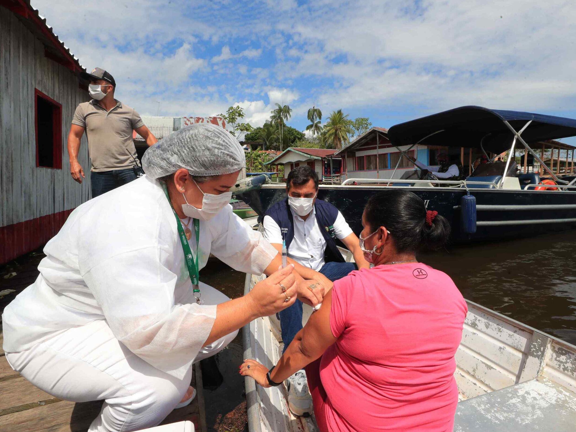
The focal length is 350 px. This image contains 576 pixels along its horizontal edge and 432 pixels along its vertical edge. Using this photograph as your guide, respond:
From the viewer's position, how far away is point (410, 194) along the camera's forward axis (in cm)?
151

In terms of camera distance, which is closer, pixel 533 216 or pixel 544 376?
pixel 544 376

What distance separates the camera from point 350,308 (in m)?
1.31

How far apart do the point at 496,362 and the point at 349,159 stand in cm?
2047

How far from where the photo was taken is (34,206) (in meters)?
5.36

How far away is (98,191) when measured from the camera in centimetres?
376

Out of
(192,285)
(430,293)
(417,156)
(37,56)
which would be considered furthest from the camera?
(417,156)

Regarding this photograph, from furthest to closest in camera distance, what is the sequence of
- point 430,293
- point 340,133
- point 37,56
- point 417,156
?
point 340,133, point 417,156, point 37,56, point 430,293

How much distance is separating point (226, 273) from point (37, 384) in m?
5.19

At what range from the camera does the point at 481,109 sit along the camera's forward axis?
703 centimetres

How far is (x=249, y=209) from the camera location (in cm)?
904

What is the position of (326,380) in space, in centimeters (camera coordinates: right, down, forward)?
(17, 72, 152)

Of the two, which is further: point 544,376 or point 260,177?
point 260,177

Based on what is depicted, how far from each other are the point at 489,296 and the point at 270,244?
4824 mm

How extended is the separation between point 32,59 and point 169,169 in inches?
225

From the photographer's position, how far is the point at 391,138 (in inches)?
382

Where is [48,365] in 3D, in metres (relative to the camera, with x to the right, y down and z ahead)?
(-0.98, 0.61, 1.44)

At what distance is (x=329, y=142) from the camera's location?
45.9m

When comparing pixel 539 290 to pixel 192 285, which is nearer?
pixel 192 285

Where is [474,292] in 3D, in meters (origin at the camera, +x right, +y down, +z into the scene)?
(3.11, 1.28, 5.80)

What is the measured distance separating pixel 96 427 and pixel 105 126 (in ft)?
9.61

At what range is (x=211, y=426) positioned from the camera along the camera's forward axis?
2638 millimetres

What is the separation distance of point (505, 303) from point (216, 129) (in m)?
5.45
